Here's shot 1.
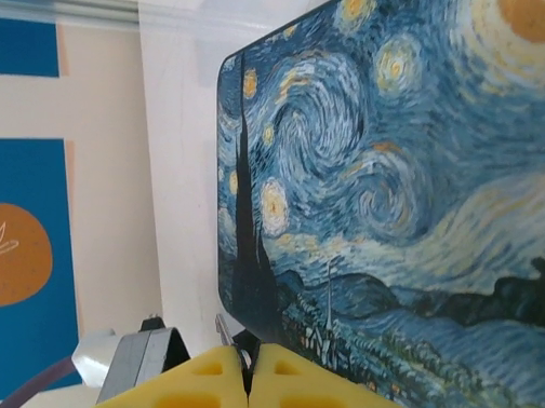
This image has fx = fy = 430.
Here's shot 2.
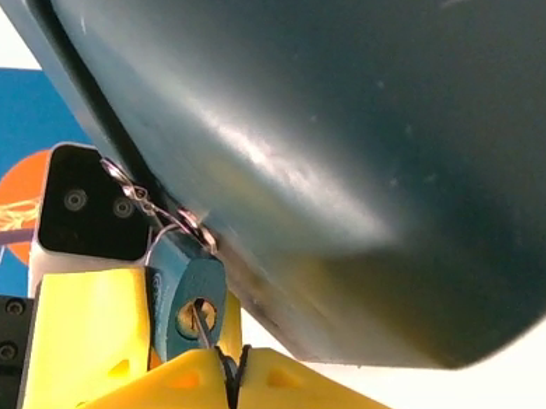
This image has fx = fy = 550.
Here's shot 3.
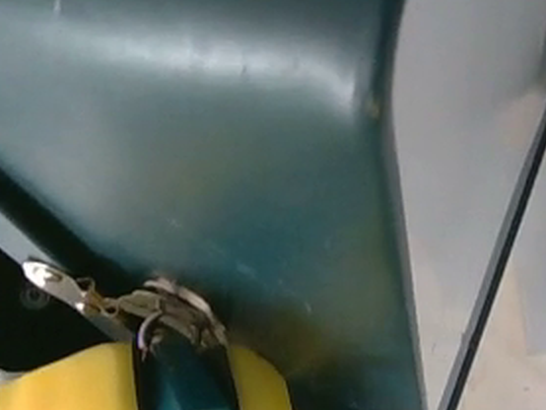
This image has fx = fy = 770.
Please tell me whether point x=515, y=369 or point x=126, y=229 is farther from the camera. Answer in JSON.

{"value": "point x=515, y=369"}

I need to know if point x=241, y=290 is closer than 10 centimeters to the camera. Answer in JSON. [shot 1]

{"value": false}

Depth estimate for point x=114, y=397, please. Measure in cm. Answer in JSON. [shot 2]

{"value_cm": 7.4}

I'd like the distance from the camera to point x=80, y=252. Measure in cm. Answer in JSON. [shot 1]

{"value_cm": 69.1}

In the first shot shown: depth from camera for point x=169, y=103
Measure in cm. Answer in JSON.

{"value_cm": 56.8}

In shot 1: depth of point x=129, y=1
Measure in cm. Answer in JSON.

{"value_cm": 74.8}

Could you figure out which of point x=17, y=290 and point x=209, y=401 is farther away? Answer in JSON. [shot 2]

{"value": "point x=17, y=290"}

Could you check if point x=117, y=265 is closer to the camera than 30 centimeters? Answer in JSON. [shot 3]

{"value": true}

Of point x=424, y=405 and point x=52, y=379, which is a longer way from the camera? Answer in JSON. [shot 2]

{"value": "point x=424, y=405"}

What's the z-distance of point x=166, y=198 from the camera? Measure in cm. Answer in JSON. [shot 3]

{"value_cm": 8.3}

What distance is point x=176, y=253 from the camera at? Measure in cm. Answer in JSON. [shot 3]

{"value_cm": 10.0}

